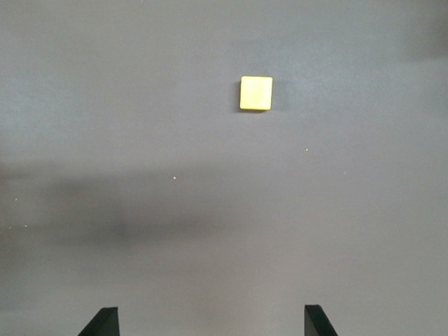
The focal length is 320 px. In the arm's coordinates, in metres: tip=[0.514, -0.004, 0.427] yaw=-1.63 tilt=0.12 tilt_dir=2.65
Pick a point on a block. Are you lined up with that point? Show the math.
Block: at (256, 93)
Where the gripper would land: (236, 177)
Gap right in the picture ≈ 0.035 m
Gap up in the picture ≈ 0.143 m
Picture right, in the arm's axes = (cos(yaw), sin(yaw)) = (cos(-1.63), sin(-1.63)) = (-0.059, -0.998)
Picture up, in the arm's axes = (-sin(yaw), cos(yaw)) = (0.998, -0.059)
Move = gap right * picture right + gap up * picture up = 0.035 * (-0.059, -0.998) + 0.143 * (0.998, -0.059) = (0.141, -0.043) m
Goal = tip + move = (0.514, -0.004) + (0.141, -0.043) = (0.655, -0.047) m
Length of the move = sqrt(0.141^2 + (-0.043)^2) = 0.147 m
Lined up (within 0.02 m)? 0.147 >= 0.02, so no
